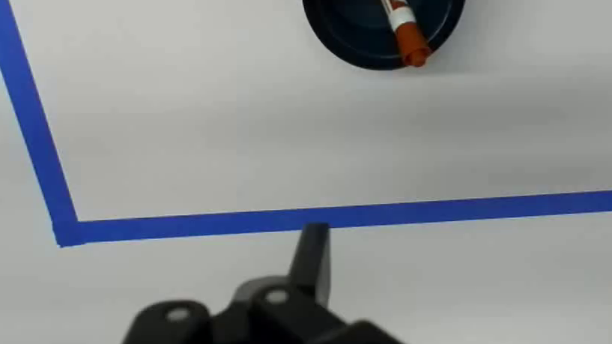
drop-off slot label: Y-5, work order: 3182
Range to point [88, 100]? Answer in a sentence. Looking through the camera, point [88, 100] is about 18.9 in away.
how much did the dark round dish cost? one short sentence I can't tell what the dish cost from a photo.
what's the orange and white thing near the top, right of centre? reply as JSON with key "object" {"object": "marker"}
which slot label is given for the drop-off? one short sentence The drop-off slot label is Y-5.
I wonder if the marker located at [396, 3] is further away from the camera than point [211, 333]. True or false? True
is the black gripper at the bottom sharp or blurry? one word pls Blurry
